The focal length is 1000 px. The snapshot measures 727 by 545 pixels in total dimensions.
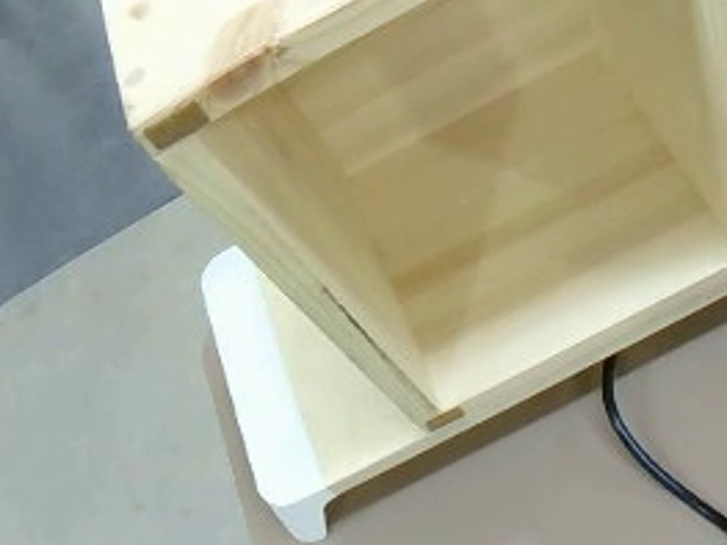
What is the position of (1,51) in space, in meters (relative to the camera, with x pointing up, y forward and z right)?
(0.613, 2.554, -0.974)

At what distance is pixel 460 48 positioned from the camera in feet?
1.931

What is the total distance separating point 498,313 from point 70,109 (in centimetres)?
194.3

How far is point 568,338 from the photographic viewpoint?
1.713 feet

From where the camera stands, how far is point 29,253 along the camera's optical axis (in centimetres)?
210.5

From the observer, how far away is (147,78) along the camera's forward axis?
34.4 cm

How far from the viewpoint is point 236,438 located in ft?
2.118

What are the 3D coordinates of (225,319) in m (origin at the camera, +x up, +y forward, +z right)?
(-0.030, 0.650, -0.090)

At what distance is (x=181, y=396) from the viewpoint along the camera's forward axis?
175.4 centimetres

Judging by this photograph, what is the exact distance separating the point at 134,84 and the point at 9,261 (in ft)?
6.245

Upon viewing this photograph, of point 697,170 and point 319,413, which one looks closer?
point 697,170

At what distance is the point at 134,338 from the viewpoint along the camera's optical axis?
186.1cm

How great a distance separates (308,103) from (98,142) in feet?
5.603

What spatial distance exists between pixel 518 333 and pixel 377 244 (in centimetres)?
10.9

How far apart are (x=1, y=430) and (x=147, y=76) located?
5.655 ft

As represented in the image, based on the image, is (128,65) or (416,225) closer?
(128,65)

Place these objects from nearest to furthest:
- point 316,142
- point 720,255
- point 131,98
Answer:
1. point 131,98
2. point 720,255
3. point 316,142

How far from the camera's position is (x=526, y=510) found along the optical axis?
553 mm

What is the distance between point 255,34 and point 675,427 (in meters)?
0.342

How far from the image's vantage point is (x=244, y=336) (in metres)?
0.634

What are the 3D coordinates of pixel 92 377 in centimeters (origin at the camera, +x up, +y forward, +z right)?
(-19.1, 186.1, -51.9)

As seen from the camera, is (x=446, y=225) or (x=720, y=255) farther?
(x=446, y=225)

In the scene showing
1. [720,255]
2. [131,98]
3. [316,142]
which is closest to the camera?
[131,98]
